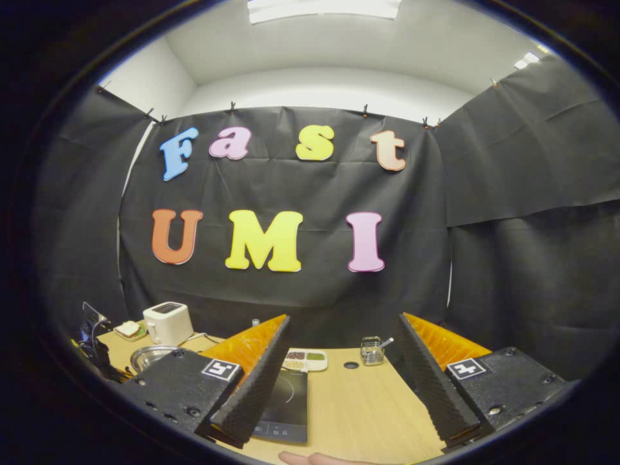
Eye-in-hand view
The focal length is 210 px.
Prompt: Looking at this photo, is the point at column 261, row 104 or the point at column 487, row 287 farther from where the picture was taken? Reply in plain English.
Response: That would be the point at column 261, row 104.

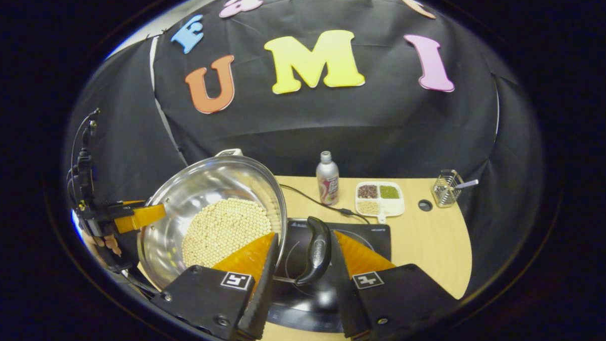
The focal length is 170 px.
Prompt: Looking at this photo, is the point at column 342, row 107 or the point at column 376, row 229 farther from where the picture was taken? Reply in plain English.
Response: That would be the point at column 342, row 107.

